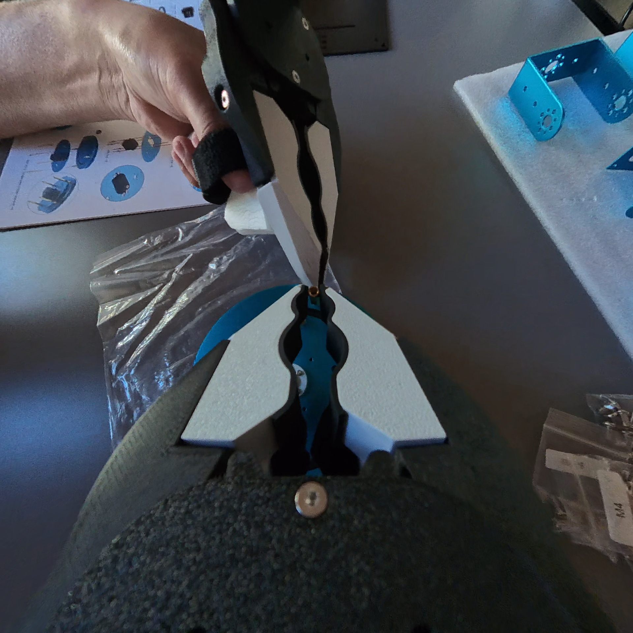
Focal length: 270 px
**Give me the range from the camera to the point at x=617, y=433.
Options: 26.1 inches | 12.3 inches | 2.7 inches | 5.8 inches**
5.8 inches

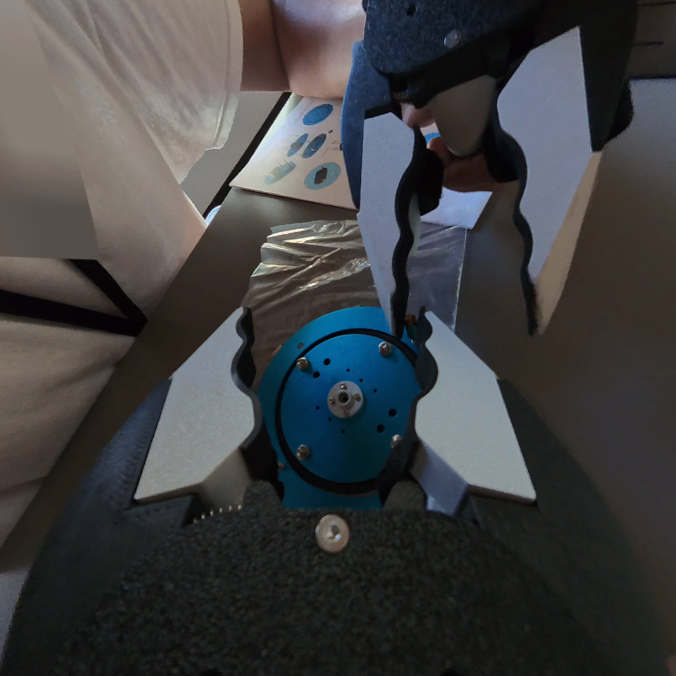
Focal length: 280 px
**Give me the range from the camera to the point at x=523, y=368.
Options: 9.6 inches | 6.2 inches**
6.2 inches

